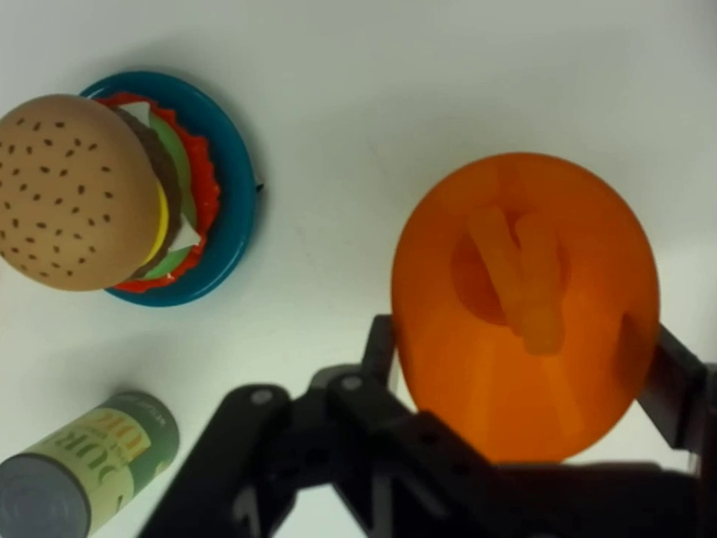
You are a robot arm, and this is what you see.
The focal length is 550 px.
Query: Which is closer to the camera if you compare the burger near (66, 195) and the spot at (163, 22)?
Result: The burger near (66, 195), I think.
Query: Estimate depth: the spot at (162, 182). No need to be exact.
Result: The depth is 20 centimeters.
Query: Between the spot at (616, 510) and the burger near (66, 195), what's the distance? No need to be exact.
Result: Close to 18 centimeters.
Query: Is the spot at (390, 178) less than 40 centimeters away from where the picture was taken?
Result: yes
